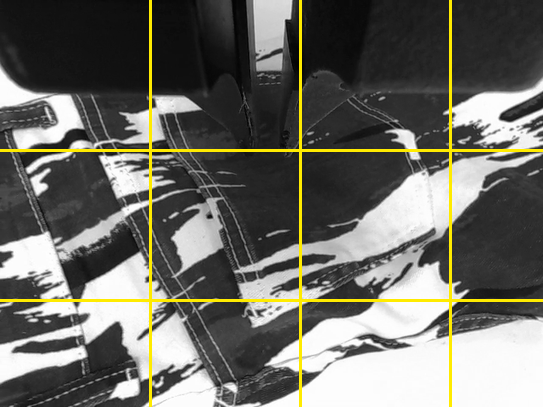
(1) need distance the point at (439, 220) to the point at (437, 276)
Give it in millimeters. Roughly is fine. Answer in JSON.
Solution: {"estimate_mm": 33}
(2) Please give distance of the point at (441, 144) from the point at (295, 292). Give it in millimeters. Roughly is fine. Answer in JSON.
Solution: {"estimate_mm": 130}
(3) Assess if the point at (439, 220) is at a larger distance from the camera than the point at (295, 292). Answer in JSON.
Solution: {"estimate": true}
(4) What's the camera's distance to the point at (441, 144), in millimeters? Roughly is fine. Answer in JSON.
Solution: {"estimate_mm": 213}
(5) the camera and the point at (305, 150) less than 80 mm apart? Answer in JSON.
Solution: {"estimate": false}
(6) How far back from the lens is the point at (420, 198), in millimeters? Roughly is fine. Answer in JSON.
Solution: {"estimate_mm": 197}
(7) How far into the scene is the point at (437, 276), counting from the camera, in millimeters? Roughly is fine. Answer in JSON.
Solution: {"estimate_mm": 186}
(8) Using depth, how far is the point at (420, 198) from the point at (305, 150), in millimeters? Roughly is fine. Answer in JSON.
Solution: {"estimate_mm": 71}
